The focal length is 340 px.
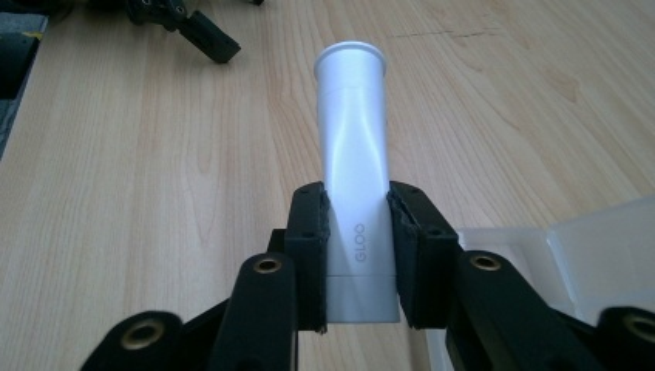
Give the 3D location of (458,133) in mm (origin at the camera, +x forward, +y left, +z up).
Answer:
(245, -96, 38)

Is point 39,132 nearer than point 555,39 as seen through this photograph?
Yes

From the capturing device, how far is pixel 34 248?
0.611 feet

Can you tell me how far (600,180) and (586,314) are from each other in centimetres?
10.0

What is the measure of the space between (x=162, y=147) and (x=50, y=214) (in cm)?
7.4

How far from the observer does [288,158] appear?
22.6 cm

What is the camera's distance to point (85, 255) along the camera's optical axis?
186 mm

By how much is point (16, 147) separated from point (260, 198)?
0.17 meters

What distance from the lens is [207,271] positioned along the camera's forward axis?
0.18 meters

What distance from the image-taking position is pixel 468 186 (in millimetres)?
223

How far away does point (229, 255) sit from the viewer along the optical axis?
19.0cm

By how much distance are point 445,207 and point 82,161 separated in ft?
0.77

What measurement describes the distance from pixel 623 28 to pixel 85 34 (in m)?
0.49

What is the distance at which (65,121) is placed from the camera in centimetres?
23.2

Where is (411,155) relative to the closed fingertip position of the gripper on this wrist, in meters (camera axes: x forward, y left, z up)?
(0.121, -0.050, 0.027)

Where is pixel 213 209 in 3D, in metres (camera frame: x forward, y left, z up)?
(0.204, 0.069, -0.015)

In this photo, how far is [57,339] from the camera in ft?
0.54

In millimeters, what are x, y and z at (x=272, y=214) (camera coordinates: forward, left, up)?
(205, 33, -17)

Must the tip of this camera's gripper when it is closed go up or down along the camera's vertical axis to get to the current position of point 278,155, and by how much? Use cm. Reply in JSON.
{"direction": "up", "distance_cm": 2.7}

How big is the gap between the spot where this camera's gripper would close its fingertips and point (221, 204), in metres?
0.12

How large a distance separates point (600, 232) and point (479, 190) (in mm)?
77

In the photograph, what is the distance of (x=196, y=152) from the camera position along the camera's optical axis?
0.23 m

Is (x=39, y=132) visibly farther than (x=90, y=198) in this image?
Yes

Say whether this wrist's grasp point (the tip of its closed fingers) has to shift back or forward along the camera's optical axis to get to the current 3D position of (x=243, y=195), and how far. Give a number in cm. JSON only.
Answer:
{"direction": "forward", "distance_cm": 9.8}

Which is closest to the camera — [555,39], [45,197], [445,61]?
[45,197]

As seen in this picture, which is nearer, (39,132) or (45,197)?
(45,197)

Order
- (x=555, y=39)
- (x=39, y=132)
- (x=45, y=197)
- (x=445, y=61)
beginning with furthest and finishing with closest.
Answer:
(x=555, y=39) → (x=445, y=61) → (x=39, y=132) → (x=45, y=197)
